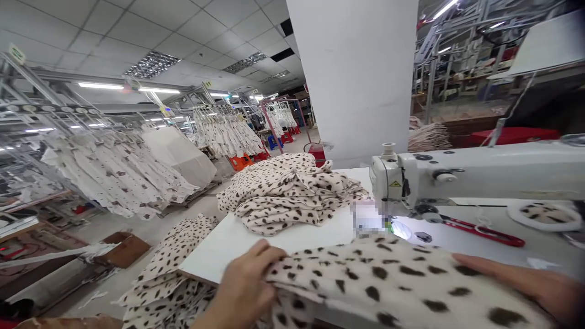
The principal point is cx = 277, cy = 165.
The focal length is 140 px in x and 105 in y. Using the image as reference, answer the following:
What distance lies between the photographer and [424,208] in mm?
216

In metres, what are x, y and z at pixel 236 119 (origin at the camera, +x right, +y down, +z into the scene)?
(-0.678, -1.024, 2.403)

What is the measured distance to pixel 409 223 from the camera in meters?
0.31

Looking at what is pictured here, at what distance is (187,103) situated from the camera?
3163 mm

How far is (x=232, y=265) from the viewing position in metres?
0.20

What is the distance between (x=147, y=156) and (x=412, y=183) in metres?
1.84

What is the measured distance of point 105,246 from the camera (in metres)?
1.47

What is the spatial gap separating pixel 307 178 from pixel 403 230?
0.795ft

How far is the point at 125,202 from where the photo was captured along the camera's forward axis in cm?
124.5

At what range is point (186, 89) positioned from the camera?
239.4cm

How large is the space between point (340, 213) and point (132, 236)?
6.986ft

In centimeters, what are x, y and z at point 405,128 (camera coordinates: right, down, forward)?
(86.0, -32.4, 96.2)

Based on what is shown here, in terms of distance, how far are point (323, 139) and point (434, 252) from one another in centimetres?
103.3

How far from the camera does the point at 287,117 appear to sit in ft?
15.31

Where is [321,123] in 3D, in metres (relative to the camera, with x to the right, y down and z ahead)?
(0.307, -0.388, 1.013)

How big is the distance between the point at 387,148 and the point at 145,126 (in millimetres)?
3753

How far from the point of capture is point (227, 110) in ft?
7.63
